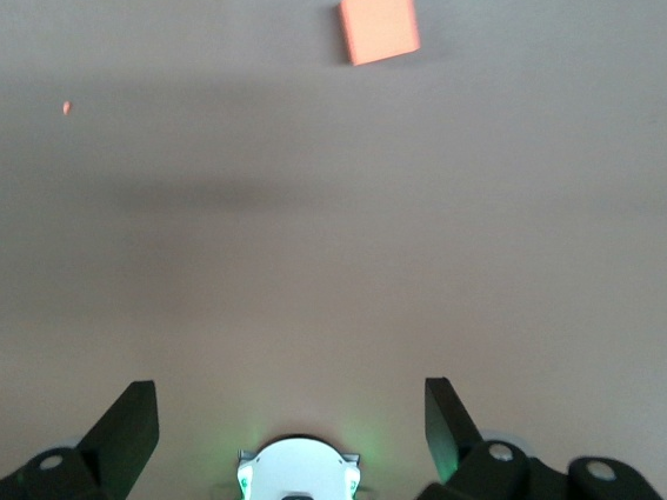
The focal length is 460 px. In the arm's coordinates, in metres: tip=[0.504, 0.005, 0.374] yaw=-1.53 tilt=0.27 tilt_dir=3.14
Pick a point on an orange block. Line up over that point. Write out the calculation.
Orange block: at (380, 24)
Where the gripper would land: (312, 147)
Gap right in the picture: about 0.063 m
Gap up in the picture: about 0.128 m
Picture right, in the arm's axes = (cos(yaw), sin(yaw)) = (cos(-1.53), sin(-1.53)) = (0.041, -0.999)
Picture up, in the arm's axes = (-sin(yaw), cos(yaw)) = (0.999, 0.041)
Move = gap right * picture right + gap up * picture up = 0.063 * (0.041, -0.999) + 0.128 * (0.999, 0.041) = (0.130, -0.058) m
Target = tip + move = (0.504, 0.005) + (0.130, -0.058) = (0.634, -0.053) m
Length of the move = sqrt(0.130^2 + (-0.058)^2) = 0.142 m
Lined up already (within 0.02 m)? 0.142 >= 0.02, so no
